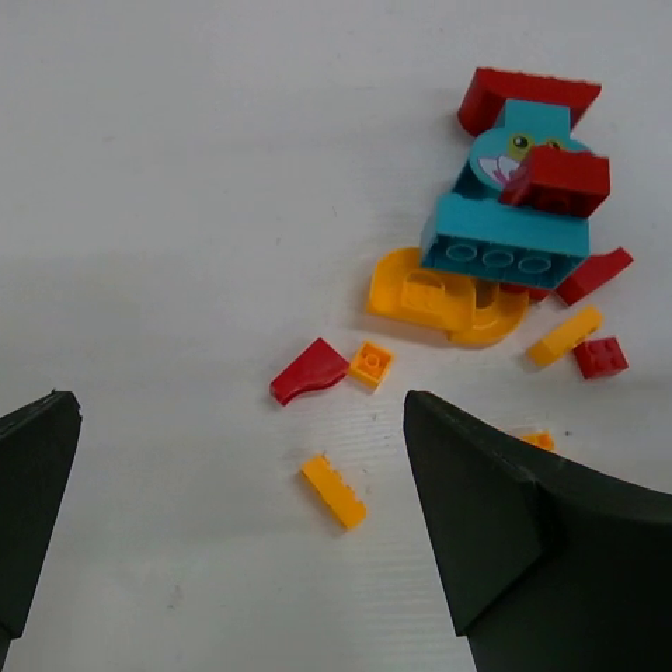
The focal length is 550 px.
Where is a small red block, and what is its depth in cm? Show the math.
Pixel: (601, 268)
Edges: (561, 297), (624, 250)
Apparent size = √((624 − 561)² + (297 − 250)²) = 79 px
Actual size ≈ 3.6 cm
Depth = focal length × actual size / apparent size = 550 × 3.6 / 79 = 25.1 cm
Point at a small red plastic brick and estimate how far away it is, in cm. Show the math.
Pixel: (320, 366)
Edges: (282, 403), (336, 352)
Apparent size = √((336 − 282)² + (403 − 352)²) = 74 px
Actual size ≈ 3.3 cm
Depth = focal length × actual size / apparent size = 550 × 3.3 / 74 = 24.5 cm
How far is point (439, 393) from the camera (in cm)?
25.2
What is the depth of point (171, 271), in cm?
27.6
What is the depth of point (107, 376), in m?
0.257
